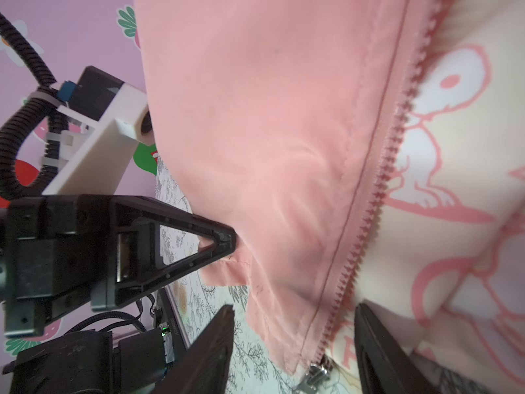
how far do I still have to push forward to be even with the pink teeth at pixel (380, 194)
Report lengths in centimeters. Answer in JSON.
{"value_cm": 0.9}
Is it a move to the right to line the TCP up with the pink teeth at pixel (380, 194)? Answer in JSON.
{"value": true}
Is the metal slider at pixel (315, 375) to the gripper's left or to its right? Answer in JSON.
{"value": "right"}
